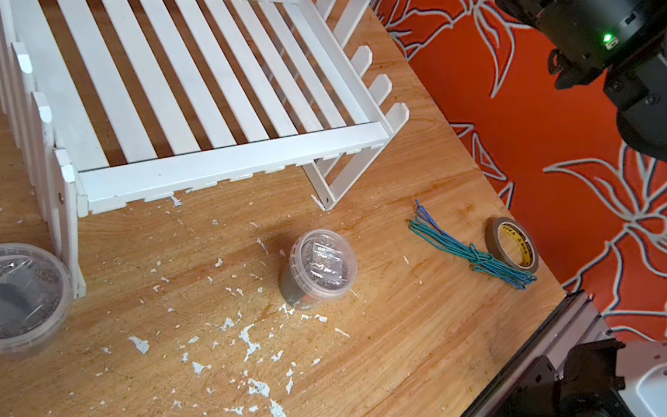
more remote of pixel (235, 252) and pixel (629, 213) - Pixel (629, 213).
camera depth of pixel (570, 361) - 0.447 m.
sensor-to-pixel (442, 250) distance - 0.575 m.
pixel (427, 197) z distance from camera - 0.622 m.
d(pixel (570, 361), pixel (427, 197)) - 0.283 m.
